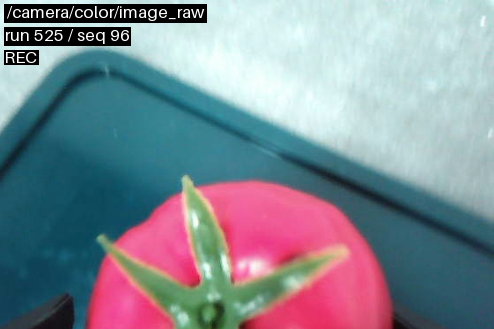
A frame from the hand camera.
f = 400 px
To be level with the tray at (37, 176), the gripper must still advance 60 millimetres.
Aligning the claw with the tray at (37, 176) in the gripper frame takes 79 millimetres to the left and 24 millimetres up.
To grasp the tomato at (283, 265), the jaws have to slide right.
